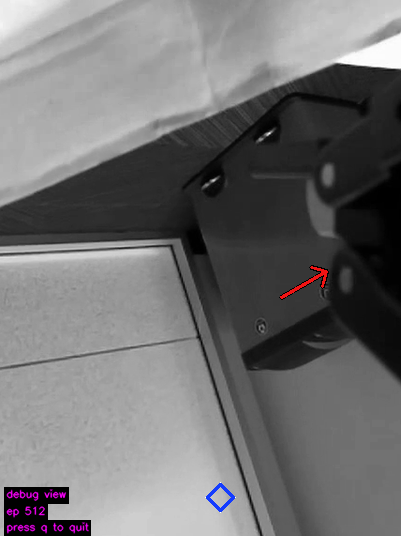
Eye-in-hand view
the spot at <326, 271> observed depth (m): 1.9
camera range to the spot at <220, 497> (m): 2.5
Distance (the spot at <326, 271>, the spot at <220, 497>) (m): 1.0
